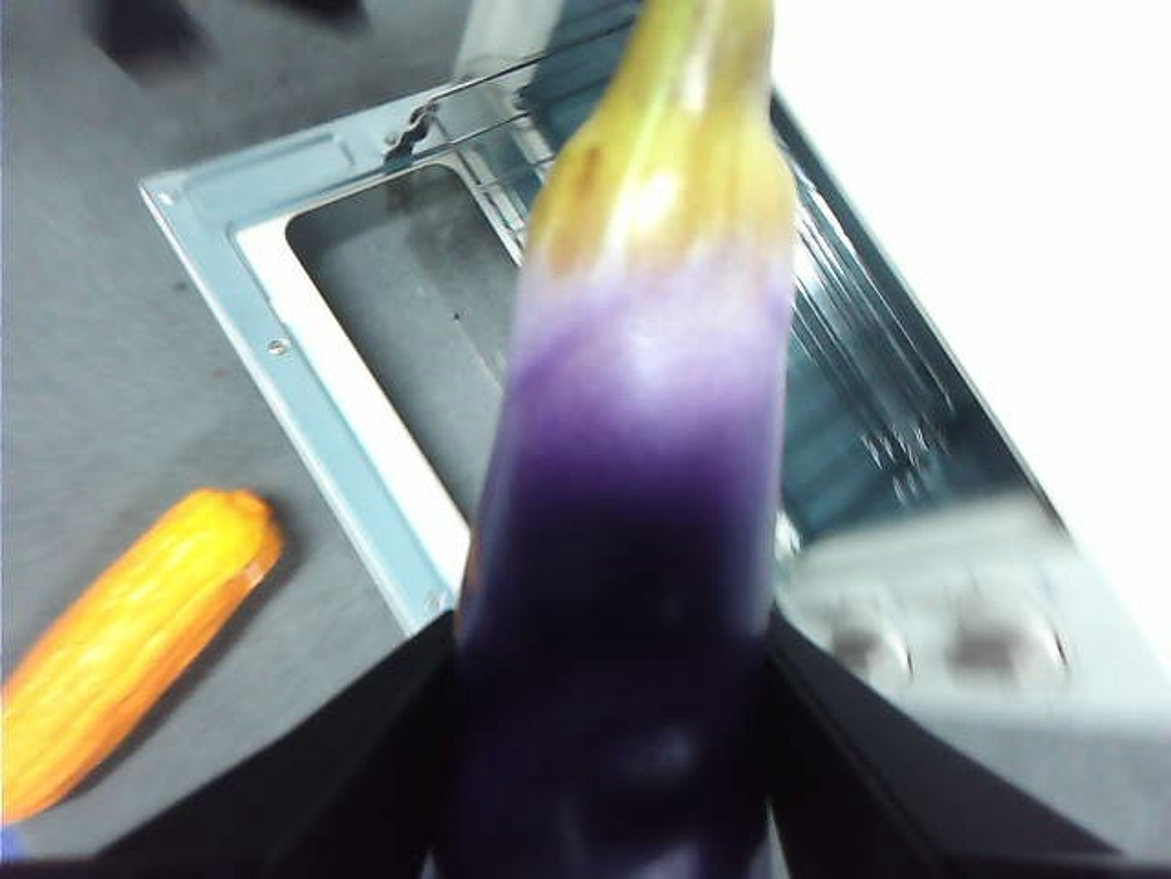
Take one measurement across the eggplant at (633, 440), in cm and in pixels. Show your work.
Real size ≈ 3.3 cm
Endpoints: (497, 433), (782, 448)
Apparent size = √((782 − 497)² + (448 − 433)²) = 285 px
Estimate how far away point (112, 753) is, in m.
0.315
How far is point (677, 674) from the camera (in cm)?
8.6
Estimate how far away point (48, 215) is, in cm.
35.9
